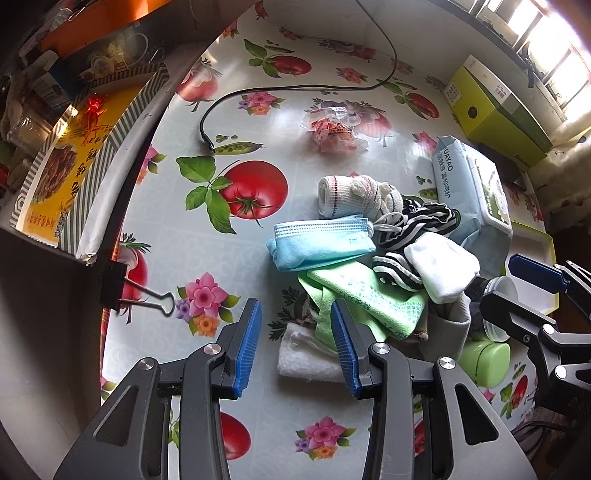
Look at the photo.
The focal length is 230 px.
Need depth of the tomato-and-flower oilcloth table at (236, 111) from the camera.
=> approximately 0.24 meters
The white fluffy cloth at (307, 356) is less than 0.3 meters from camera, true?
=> yes
